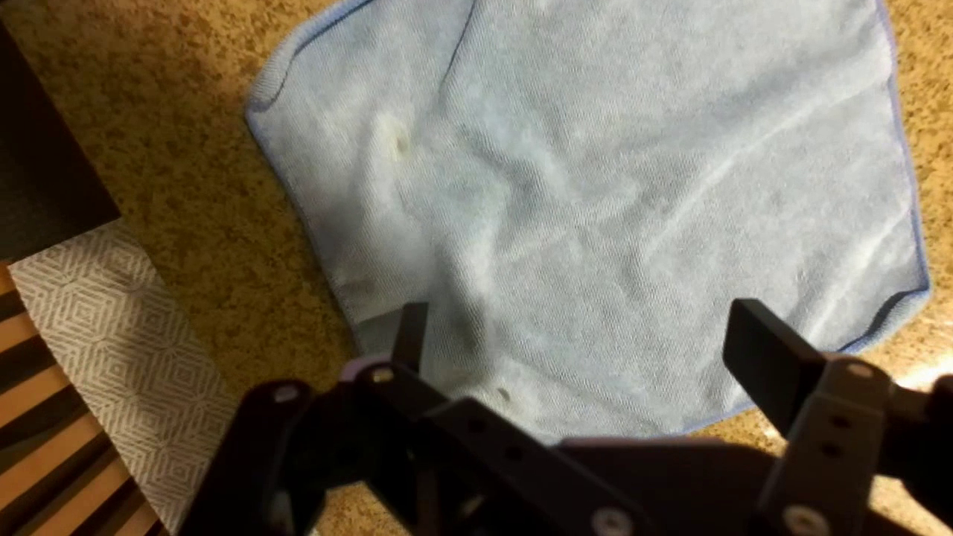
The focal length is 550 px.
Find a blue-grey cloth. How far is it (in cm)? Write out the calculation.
Position in the image: (595, 187)
Edges: (304, 221), (919, 221)
Apparent span = 919 − 304 = 615 px
True span ≈ 41.7 cm
Distance = focal length × true span ÷ apparent span = 550 × 41.7 ÷ 615 = 37.3 cm
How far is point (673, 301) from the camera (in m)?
0.39
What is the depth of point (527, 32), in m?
0.34
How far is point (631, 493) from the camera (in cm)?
8.5
